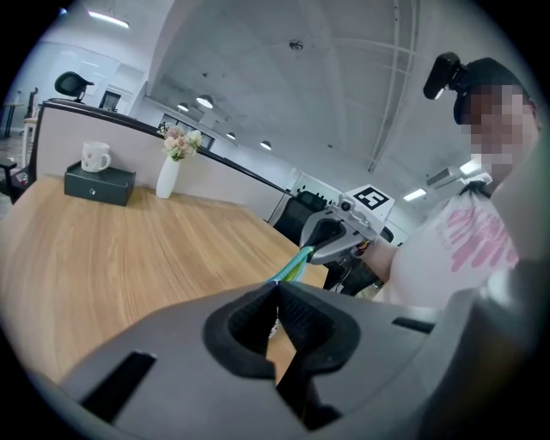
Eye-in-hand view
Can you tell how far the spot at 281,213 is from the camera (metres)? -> 1.541 m
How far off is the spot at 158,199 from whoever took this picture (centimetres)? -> 43.1 cm
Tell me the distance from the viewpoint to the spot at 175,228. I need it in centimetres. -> 36.8 cm
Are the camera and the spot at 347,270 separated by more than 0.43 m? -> yep
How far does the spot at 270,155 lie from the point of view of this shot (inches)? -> 209.2 in
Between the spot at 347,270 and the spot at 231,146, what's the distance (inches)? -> 252.3 in
